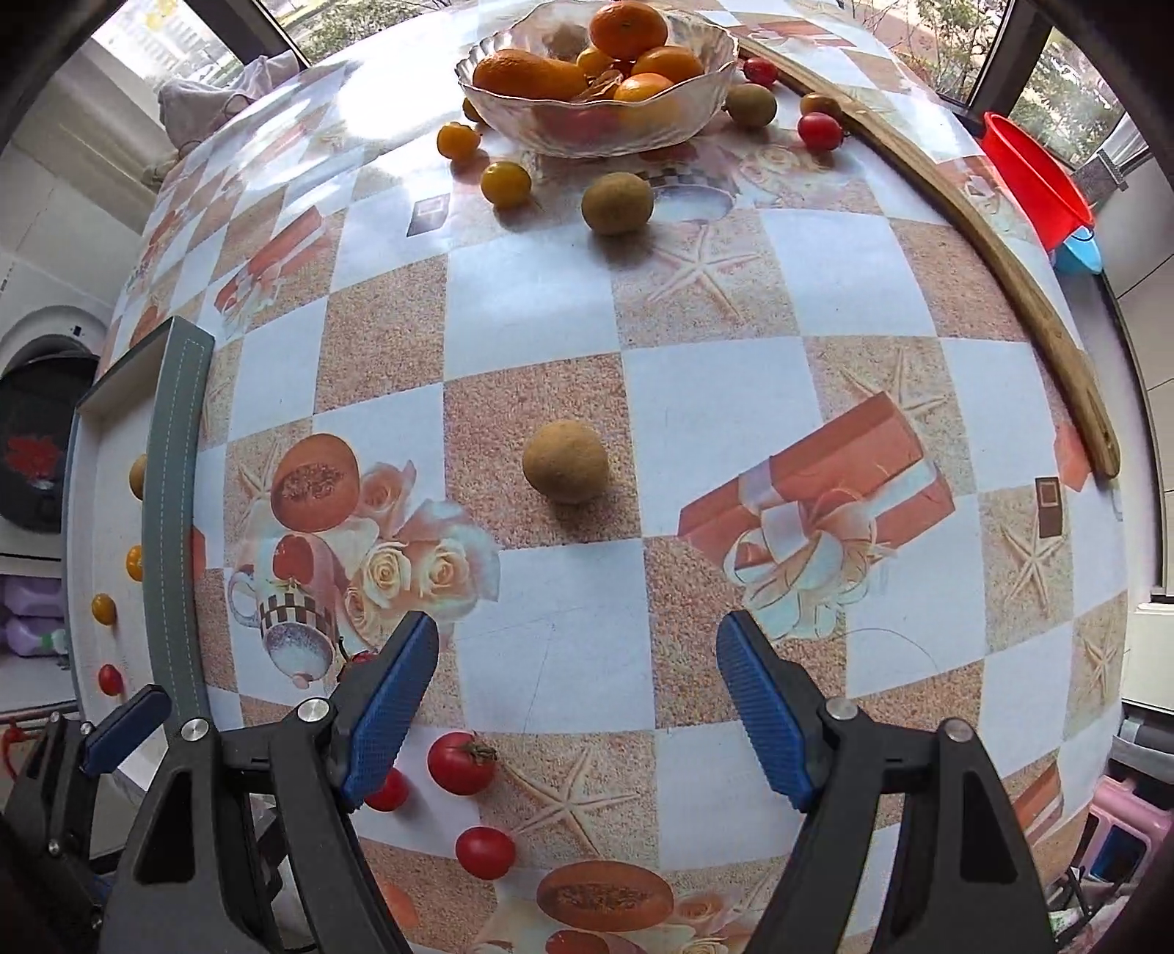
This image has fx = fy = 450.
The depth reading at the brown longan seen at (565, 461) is 5.0 in.
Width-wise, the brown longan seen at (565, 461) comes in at 1.0 in.
